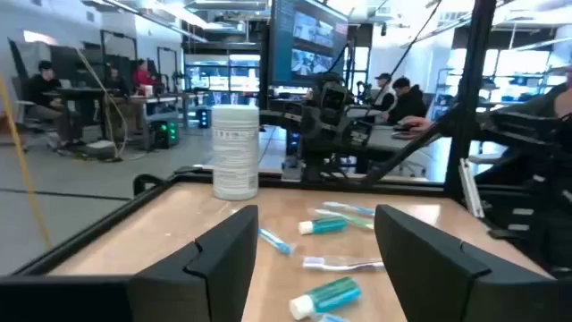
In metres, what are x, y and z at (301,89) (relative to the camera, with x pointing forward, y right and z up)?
(1.391, 0.064, 0.355)

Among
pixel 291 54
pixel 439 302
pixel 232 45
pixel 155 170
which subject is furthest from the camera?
pixel 232 45

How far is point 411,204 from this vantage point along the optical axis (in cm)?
67.6

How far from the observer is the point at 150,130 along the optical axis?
4.382 metres

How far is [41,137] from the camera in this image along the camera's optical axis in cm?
402.8

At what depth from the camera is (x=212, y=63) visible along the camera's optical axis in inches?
206.67

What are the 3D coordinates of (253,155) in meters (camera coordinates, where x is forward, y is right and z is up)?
(0.659, -0.079, 0.020)

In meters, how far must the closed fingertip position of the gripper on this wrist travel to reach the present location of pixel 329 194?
0.623

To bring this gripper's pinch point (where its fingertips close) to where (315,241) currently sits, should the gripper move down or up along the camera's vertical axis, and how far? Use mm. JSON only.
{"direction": "down", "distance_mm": 115}

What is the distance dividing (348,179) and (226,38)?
219.40 inches

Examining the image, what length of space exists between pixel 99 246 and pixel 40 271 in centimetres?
8.3

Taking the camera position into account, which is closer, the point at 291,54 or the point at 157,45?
the point at 291,54

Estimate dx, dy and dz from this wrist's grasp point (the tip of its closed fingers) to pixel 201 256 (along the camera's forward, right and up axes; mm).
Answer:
(-43, -30, -2)

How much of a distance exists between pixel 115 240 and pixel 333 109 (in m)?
0.464

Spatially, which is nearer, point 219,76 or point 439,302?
point 439,302

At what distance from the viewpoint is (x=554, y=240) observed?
0.713 metres

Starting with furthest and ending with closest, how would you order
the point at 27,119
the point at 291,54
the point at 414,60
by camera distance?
1. the point at 414,60
2. the point at 27,119
3. the point at 291,54

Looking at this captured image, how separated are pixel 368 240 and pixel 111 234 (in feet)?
1.475

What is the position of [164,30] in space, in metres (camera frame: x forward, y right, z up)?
(5.337, -2.294, 2.471)

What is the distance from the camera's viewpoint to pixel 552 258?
0.721m

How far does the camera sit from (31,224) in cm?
221.2

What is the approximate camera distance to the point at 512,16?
4.727 m

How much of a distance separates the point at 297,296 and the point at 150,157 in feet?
13.908

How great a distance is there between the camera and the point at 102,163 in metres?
3.790

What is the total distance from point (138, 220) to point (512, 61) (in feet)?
20.246

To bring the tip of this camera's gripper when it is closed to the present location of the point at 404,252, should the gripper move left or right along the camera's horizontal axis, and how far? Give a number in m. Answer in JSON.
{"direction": "right", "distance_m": 0.023}
